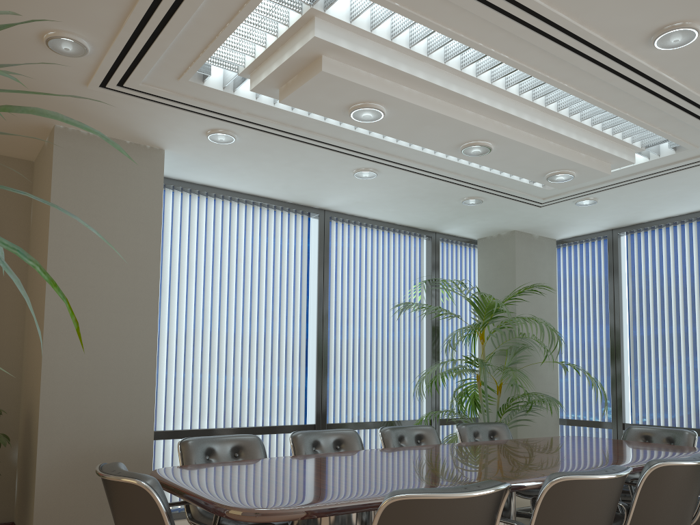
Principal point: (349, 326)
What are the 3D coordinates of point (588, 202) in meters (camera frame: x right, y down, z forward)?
(2.35, -1.22, 5.95)

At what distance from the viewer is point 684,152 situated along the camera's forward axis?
184 inches

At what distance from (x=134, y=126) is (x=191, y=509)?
2694 millimetres

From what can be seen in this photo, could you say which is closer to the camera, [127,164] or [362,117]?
[362,117]

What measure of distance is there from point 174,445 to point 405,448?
2.21 m

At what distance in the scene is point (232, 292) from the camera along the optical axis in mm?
5849

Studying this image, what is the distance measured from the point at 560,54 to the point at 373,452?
8.84 ft

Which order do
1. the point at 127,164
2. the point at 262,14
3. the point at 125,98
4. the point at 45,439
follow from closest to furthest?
1. the point at 262,14
2. the point at 125,98
3. the point at 45,439
4. the point at 127,164

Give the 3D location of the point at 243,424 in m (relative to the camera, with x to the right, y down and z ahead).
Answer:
(-1.03, 0.95, 5.83)

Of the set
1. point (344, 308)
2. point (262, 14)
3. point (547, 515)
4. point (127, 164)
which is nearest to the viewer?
point (547, 515)

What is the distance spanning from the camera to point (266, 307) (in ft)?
19.8

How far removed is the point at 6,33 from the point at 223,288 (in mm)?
2949

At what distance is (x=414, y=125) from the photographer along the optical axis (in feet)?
12.5

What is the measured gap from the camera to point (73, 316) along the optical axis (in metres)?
0.67

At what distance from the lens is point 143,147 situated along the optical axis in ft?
15.3

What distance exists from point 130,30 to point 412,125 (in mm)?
1698

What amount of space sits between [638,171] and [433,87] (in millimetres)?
2581

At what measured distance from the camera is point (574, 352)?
7.54 metres

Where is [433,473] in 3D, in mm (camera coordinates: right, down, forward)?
(459, 804, 3301)

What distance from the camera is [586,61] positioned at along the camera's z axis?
10.9 ft

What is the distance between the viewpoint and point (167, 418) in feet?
17.7

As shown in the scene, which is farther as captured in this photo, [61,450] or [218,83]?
[61,450]

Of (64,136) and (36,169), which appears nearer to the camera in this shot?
(64,136)
